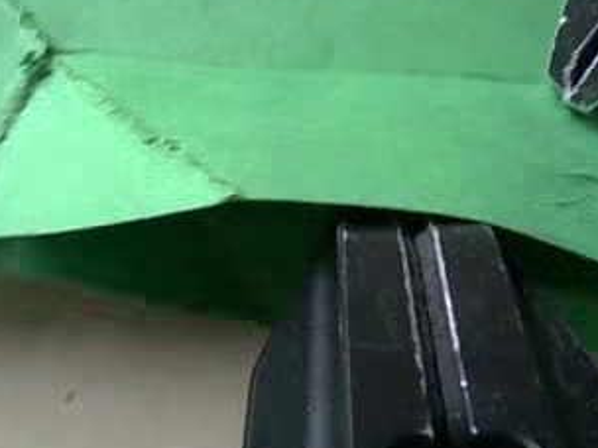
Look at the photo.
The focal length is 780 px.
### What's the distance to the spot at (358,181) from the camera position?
0.087 m.

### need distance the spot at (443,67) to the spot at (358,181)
0.029 m.

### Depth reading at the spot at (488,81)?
0.105 m.

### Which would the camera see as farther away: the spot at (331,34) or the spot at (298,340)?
The spot at (331,34).

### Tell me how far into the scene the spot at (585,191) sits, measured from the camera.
0.092 m.

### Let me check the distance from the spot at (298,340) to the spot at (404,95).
0.046 m.

